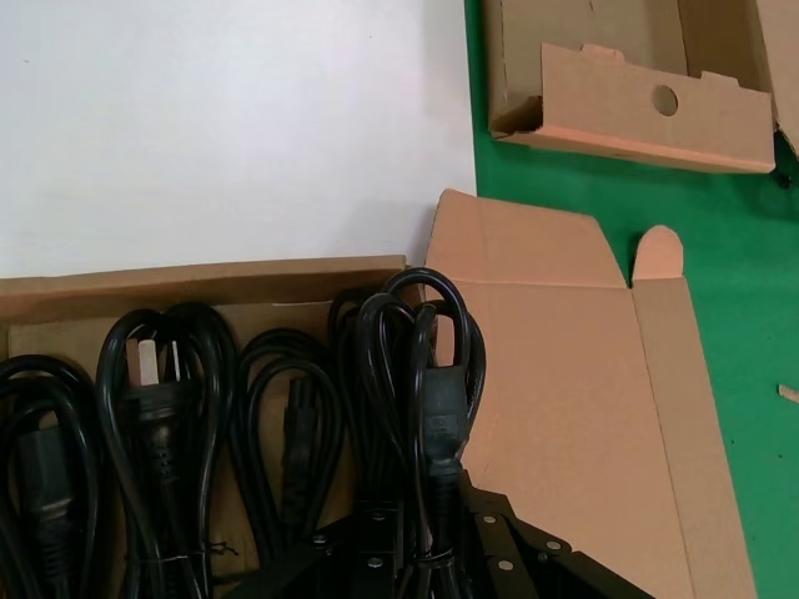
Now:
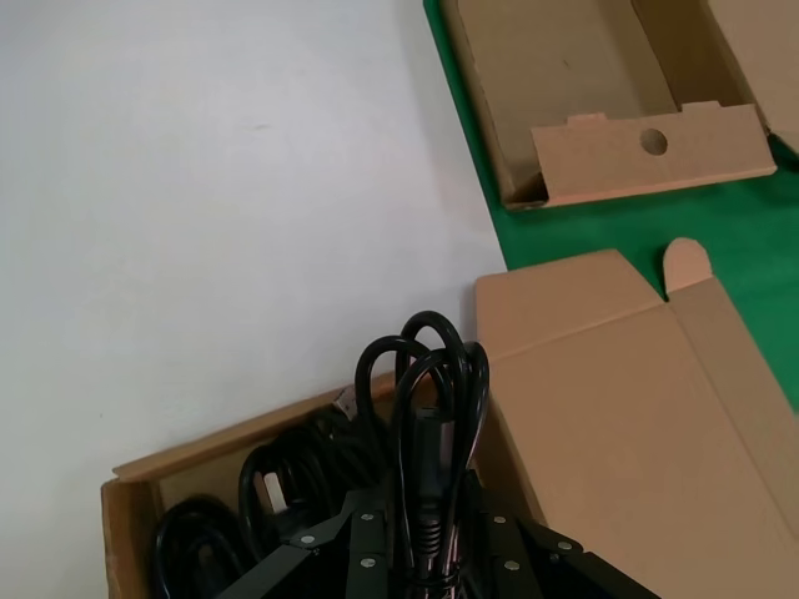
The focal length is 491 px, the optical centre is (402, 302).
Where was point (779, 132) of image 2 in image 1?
[786, 132]
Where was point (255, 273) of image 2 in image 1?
[190, 124]
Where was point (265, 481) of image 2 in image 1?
[139, 348]
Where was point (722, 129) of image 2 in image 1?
[735, 110]
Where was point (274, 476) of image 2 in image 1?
[151, 345]
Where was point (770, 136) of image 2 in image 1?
[777, 133]
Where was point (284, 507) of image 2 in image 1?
[154, 382]
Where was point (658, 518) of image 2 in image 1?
[568, 492]
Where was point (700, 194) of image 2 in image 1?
[690, 182]
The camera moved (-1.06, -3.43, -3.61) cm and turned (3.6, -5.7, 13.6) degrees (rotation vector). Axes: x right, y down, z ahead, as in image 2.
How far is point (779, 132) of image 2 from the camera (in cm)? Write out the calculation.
Same point in image 1: (786, 132)
Lens distortion: small
Corrected for the turn = (786, 132) rotated by (-3.6, 5.7, -13.6) degrees = (807, 58)
Parallax in y = 58 - 132 = -74 px
Pixels from centre = 58 - 302 = -244 px
Depth = (focal length * move down - pixels from centre * move ahead) / parallax = (491 * (-3.43) - (-244) * (-3.61)) / (-74) = (-1684.13 - 880.84) / (-74) = -2564.97 / (-74) = 34.7 cm
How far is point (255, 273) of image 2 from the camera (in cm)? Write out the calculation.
Same point in image 1: (190, 124)
Lens distortion: small
Corrected for the turn = (190, 124) rotated by (-3.6, 5.7, -13.6) degrees = (219, 210)
Parallax in y = 210 - 273 = -63 px
Pixels from centre = 210 - 302 = -92 px
Depth = (focal length * move down - pixels from centre * move ahead) / parallax = (491 * (-3.43) - (-92) * (-3.61)) / (-63) = (-1684.13 - 332.12) / (-63) = -2016.25 / (-63) = 32.0 cm
